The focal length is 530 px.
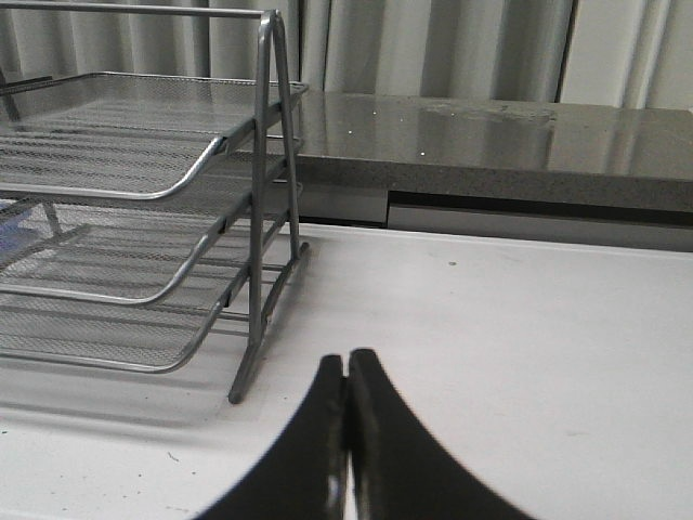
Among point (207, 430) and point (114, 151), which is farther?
point (114, 151)

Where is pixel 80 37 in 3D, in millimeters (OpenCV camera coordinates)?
(-659, -527, 1351)

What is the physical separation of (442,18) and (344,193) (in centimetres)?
75.1

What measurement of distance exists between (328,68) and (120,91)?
0.762 m

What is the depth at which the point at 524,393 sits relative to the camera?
16.23 inches

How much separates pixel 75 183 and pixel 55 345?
13.9cm

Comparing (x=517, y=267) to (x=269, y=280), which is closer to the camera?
(x=269, y=280)

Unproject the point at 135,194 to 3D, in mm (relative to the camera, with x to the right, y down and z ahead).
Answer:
(-123, -31, 318)

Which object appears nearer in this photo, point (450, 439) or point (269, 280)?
point (450, 439)

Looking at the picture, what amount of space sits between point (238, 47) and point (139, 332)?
1054mm

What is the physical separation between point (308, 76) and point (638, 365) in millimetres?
1056

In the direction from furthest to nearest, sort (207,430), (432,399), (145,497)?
(432,399) → (207,430) → (145,497)

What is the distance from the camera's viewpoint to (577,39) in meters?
1.160

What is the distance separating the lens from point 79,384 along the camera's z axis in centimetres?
40.1

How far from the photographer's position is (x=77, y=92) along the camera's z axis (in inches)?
22.35

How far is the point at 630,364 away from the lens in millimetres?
453

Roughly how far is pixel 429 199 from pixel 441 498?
64.0 centimetres

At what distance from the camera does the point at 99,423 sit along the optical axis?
36.6 cm

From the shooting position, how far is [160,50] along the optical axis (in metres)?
1.360

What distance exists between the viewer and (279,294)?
504mm

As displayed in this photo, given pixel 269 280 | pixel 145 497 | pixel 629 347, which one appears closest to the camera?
pixel 145 497

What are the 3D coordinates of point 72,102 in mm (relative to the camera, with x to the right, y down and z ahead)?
(-282, -151, 560)

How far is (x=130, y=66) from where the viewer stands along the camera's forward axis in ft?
4.511
